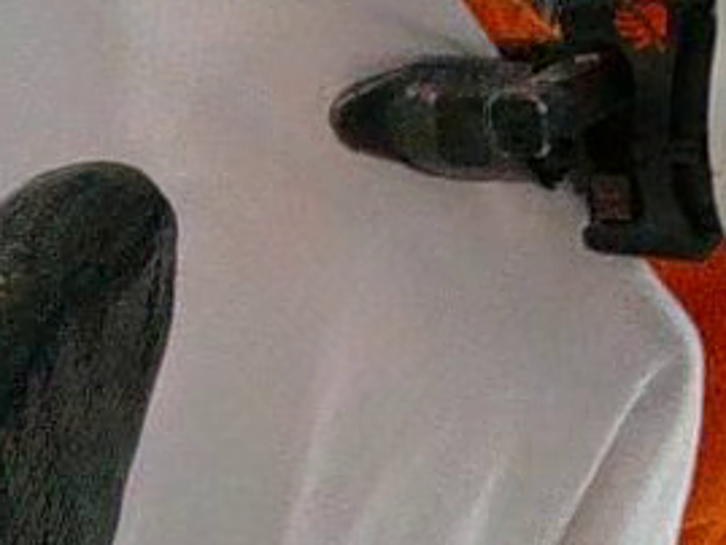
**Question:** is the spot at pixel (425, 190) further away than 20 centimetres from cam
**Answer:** Yes.

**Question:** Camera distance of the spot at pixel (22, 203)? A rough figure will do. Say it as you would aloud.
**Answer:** Nine centimetres.

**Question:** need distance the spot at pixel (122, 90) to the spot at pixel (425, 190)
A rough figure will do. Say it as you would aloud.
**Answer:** Nine centimetres.

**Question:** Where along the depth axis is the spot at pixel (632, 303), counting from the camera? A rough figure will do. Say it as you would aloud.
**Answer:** Twenty-seven centimetres.

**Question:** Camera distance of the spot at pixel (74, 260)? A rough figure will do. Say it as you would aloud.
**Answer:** Eight centimetres.

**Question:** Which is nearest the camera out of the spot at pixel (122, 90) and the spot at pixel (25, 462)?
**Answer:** The spot at pixel (25, 462).

